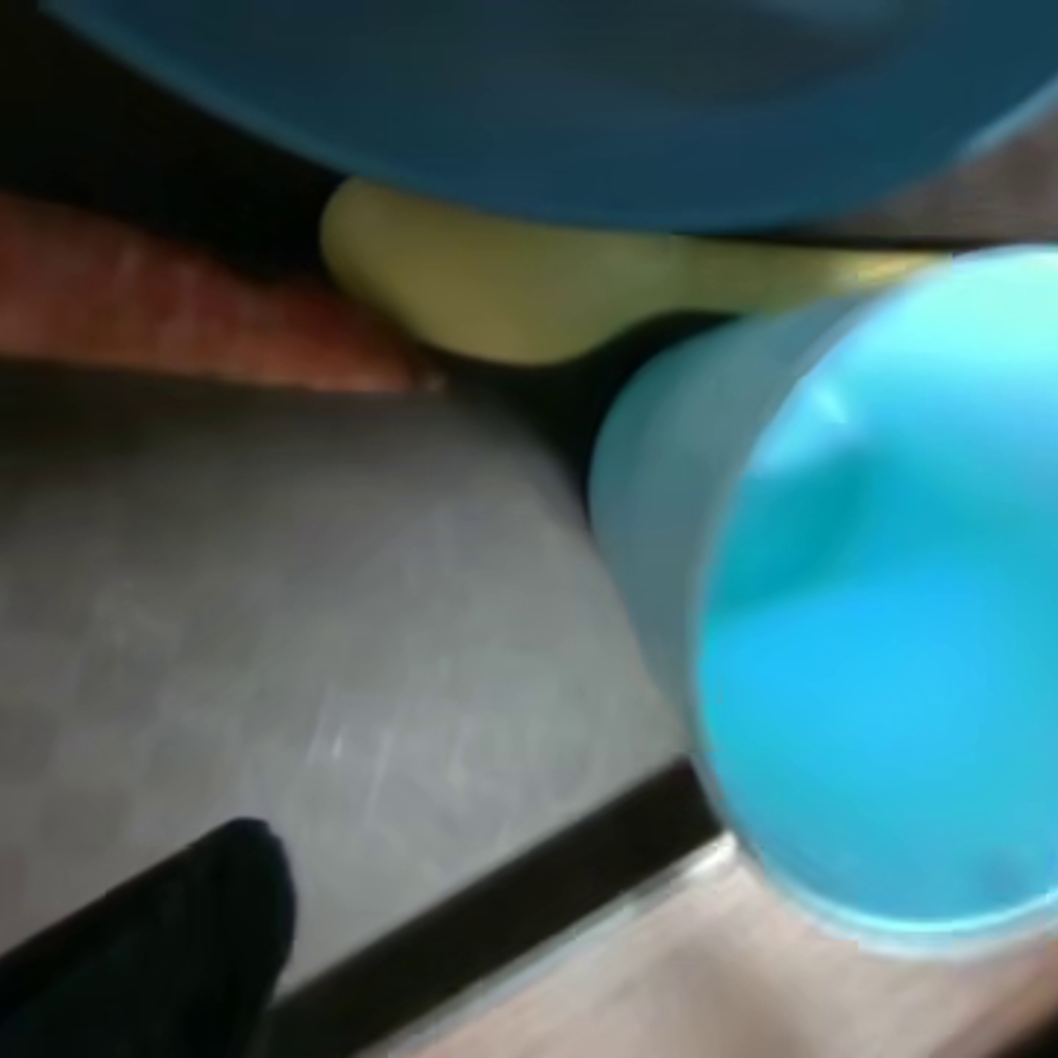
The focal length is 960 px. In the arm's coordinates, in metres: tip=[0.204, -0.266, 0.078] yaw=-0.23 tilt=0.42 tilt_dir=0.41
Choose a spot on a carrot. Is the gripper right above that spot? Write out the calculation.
Carrot: pixel (24, 280)
Where the gripper would land: (516, 632)
Offset right in the image ≈ -0.064 m
Offset up in the image ≈ 0.058 m
Image right, in the arm's axes = (cos(yaw), sin(yaw)) = (cos(-0.23), sin(-0.23)) = (0.974, -0.228)
Image up, in the arm's axes = (-sin(yaw), cos(yaw)) = (0.228, 0.974)
Move = offset right · image right + offset up · image up = -0.064 · (0.974, -0.228) + 0.058 · (0.228, 0.974) = (-0.049, 0.071) m
Goal = tip + move = (0.204, -0.266) + (-0.049, 0.071) = (0.155, -0.195) m
Distance to move = √((-0.049)² + 0.071²) = 0.086 m
Lined up (within 0.02 m)? 0.086 ≥ 0.02, so no
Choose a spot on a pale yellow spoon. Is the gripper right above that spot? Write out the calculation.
Pale yellow spoon: pixel (524, 280)
Where the gripper would land: (516, 632)
Offset right in the image ≈ 0.002 m
Offset up in the image ≈ 0.060 m
Image right, in the arm's axes = (cos(yaw), sin(yaw)) = (cos(-0.23), sin(-0.23)) = (0.974, -0.228)
Image up, in the arm's axes = (-sin(yaw), cos(yaw)) = (0.228, 0.974)
Move = offset right · image right + offset up · image up = 0.002 · (0.974, -0.228) + 0.060 · (0.228, 0.974) = (0.016, 0.058) m
Goal = tip + move = (0.204, -0.266) + (0.016, 0.058) = (0.220, -0.208) m
Distance to move = √(0.016² + 0.058²) = 0.060 m
Lined up (within 0.02 m)? 0.060 ≥ 0.02, so no
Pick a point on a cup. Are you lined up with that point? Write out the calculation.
Cup: pixel (994, 589)
Where the gripper would land: (516, 632)
Offset right in the image ≈ 0.064 m
Offset up in the image ≈ 0.014 m
Image right, in the arm's axes = (cos(yaw), sin(yaw)) = (cos(-0.23), sin(-0.23)) = (0.974, -0.228)
Image up, in the arm's axes = (-sin(yaw), cos(yaw)) = (0.228, 0.974)
Move = offset right · image right + offset up · image up = 0.064 · (0.974, -0.228) + 0.014 · (0.228, 0.974) = (0.066, -0.001) m
Goal = tip + move = (0.204, -0.266) + (0.066, -0.001) = (0.270, -0.267) m
Distance to move = √(0.066² + (-0.001)²) = 0.066 m
Lined up (within 0.02 m)? 0.066 ≥ 0.02, so no
